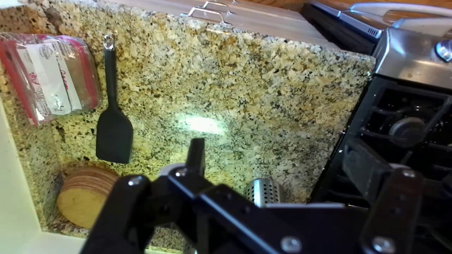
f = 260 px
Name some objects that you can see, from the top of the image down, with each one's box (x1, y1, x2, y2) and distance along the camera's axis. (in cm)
black gas stove: [310, 28, 452, 253]; 61.2 cm
plastic bread bag: [0, 33, 101, 125]; 53.7 cm
black spatula: [96, 35, 133, 164]; 68.5 cm
perforated metal utensil holder: [244, 179, 283, 207]; 72.0 cm
round wooden coaster: [57, 186, 107, 229]; 74.5 cm

